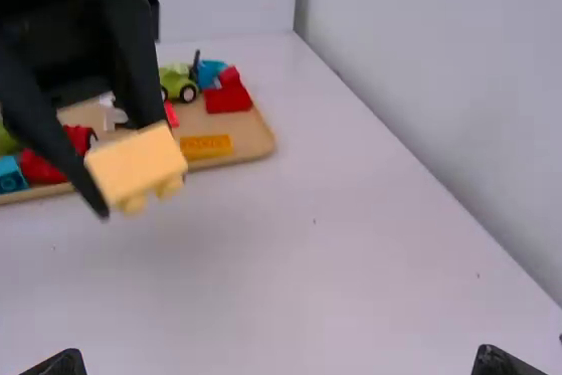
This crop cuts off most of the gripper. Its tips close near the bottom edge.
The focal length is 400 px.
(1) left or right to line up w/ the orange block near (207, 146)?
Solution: left
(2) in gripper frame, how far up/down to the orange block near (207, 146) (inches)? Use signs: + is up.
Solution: -2.0
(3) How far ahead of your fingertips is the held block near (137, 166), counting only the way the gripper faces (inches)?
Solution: 3.0
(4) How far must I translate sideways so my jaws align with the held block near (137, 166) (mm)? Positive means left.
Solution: 55
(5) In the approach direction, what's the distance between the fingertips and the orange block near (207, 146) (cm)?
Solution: 39.9
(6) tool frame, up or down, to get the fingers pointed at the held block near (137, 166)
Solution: up
